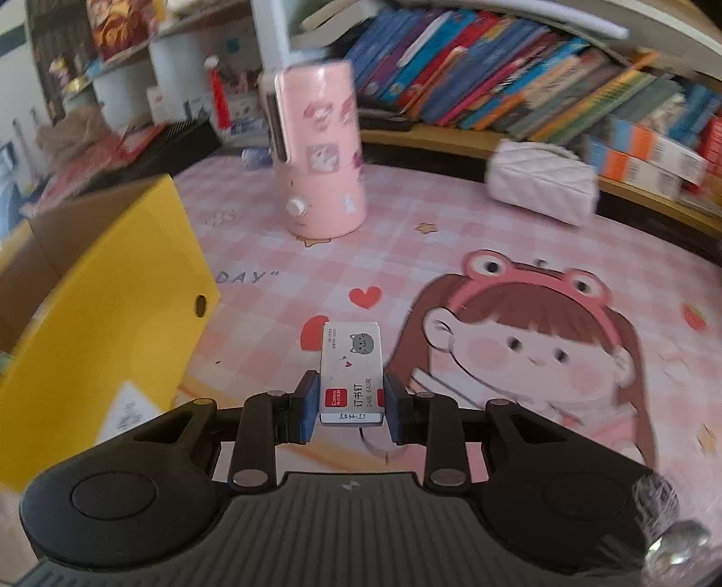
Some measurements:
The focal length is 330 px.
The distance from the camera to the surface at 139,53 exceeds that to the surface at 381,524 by 56.0cm.
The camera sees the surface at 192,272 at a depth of 23.2cm.
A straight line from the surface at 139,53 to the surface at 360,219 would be 88.5cm long.
